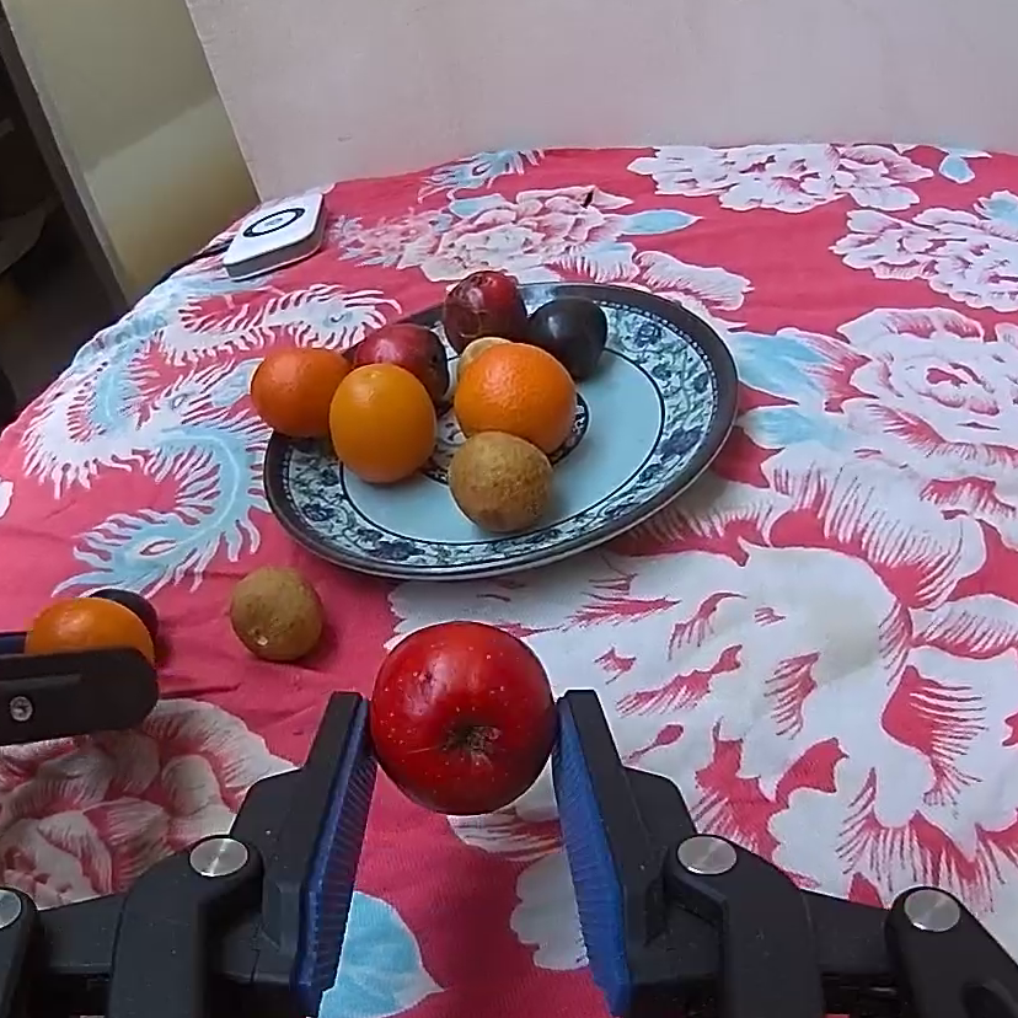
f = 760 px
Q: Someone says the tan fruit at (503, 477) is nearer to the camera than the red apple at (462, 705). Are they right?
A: No.
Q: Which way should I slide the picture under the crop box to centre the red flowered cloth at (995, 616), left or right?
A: Left.
